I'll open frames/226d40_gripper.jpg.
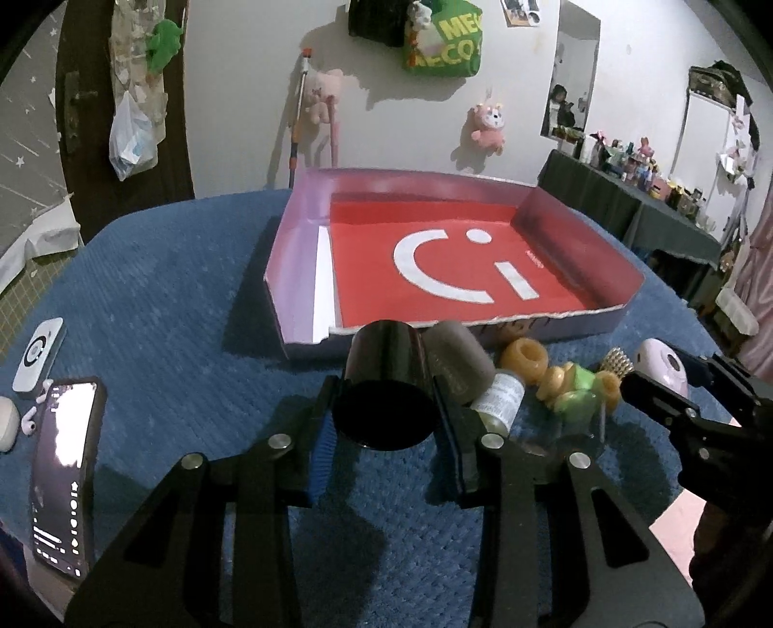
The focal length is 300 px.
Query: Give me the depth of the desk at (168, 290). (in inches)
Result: 9.3
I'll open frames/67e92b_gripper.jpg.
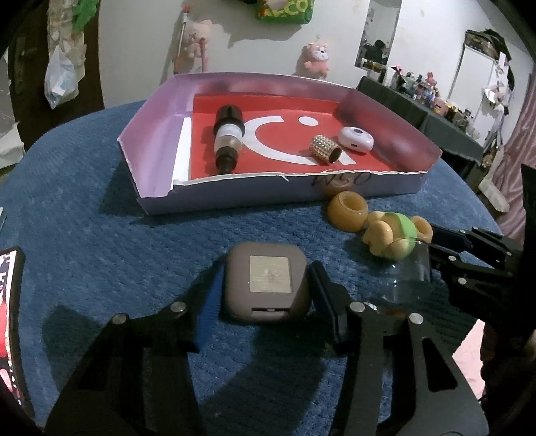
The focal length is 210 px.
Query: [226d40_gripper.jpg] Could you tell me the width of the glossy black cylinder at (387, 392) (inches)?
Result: 1.2
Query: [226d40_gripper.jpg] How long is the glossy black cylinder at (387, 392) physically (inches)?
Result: 2.0
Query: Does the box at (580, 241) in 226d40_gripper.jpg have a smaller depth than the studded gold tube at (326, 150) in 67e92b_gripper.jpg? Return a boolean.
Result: False
